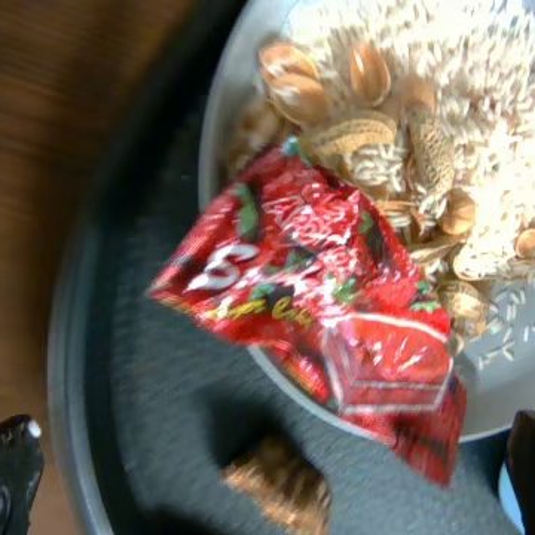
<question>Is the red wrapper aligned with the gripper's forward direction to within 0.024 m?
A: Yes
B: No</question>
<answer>A</answer>
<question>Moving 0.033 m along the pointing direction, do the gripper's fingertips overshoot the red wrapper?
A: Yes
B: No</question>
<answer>B</answer>
